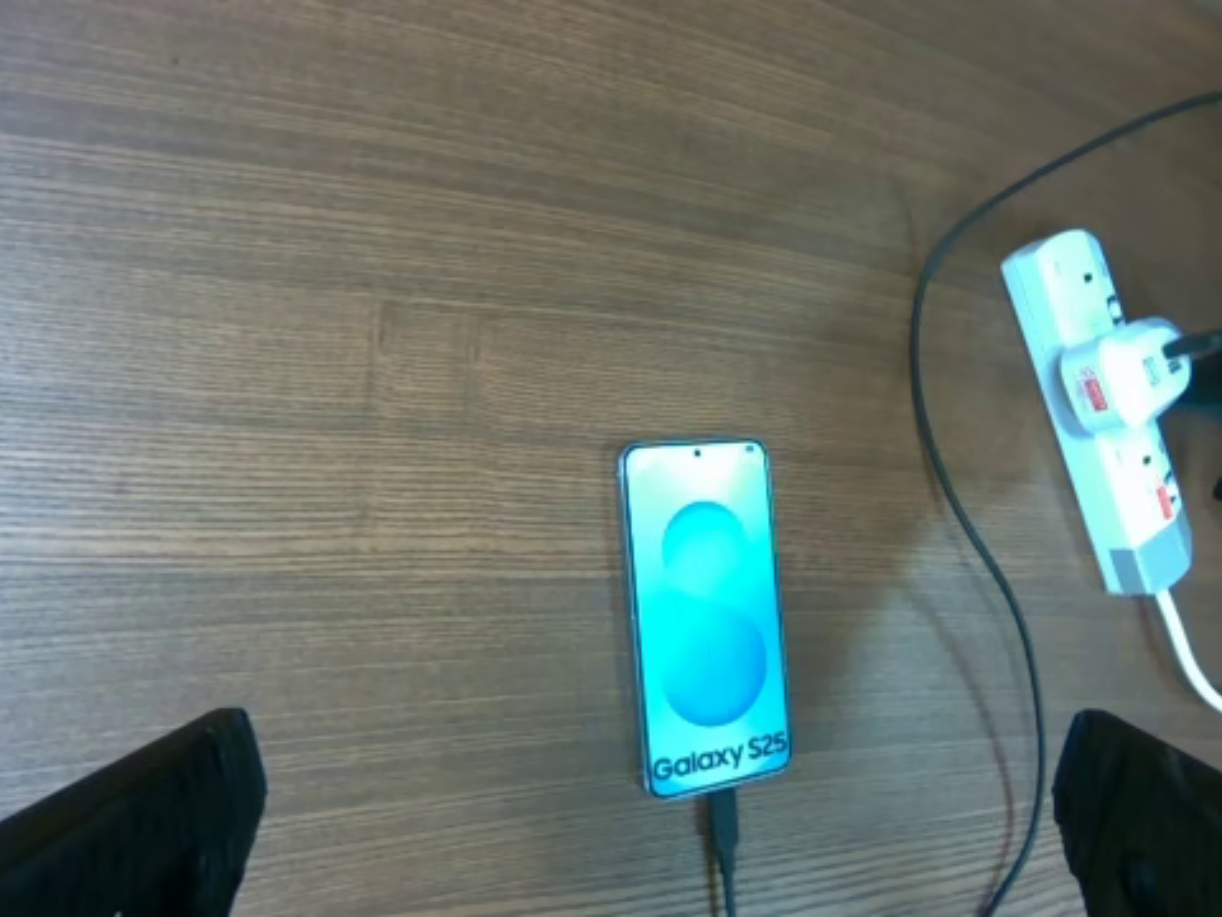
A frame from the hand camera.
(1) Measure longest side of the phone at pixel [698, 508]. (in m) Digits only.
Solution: 0.145
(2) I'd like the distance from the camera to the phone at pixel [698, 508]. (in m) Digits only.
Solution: 0.354
